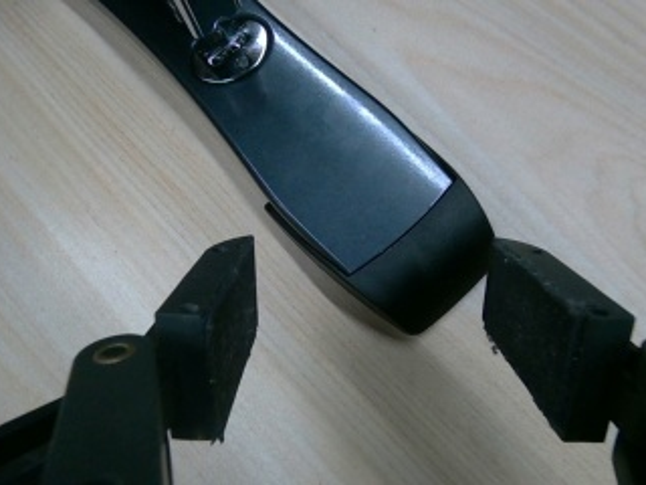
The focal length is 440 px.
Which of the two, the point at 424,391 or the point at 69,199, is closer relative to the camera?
the point at 424,391

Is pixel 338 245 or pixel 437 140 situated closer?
pixel 338 245

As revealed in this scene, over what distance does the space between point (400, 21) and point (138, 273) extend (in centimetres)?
13.0

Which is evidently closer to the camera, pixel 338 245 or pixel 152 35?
pixel 338 245

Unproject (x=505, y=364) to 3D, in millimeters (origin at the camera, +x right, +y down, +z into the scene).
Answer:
(55, 37, 130)

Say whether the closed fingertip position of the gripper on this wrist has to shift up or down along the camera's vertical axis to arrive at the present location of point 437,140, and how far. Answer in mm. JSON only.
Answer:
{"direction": "up", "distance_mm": 42}

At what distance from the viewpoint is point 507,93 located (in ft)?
0.50

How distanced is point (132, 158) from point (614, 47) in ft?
0.58

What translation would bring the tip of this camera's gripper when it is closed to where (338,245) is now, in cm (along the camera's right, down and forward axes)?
(-0.7, -0.6, 1.7)

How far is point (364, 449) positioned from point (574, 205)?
0.334 ft

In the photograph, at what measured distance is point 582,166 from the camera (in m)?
0.14

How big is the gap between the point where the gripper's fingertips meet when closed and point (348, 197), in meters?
0.03

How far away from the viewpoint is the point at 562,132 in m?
0.15

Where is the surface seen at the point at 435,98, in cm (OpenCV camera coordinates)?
(4.0, -5.1, 15.4)

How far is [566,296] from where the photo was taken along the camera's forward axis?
6.6 centimetres

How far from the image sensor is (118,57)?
16.8cm

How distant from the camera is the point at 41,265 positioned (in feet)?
0.49

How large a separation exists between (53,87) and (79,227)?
0.191 feet

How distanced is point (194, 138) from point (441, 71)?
91mm

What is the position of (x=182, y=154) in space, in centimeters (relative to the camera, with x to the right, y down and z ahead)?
(-4.9, -3.1, 15.6)

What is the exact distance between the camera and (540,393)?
7.2 centimetres

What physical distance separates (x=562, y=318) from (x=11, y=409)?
0.522ft

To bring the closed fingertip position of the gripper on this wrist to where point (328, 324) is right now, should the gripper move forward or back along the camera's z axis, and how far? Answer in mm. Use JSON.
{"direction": "forward", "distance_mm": 25}

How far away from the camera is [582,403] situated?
0.06 m

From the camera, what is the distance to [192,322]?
0.06m
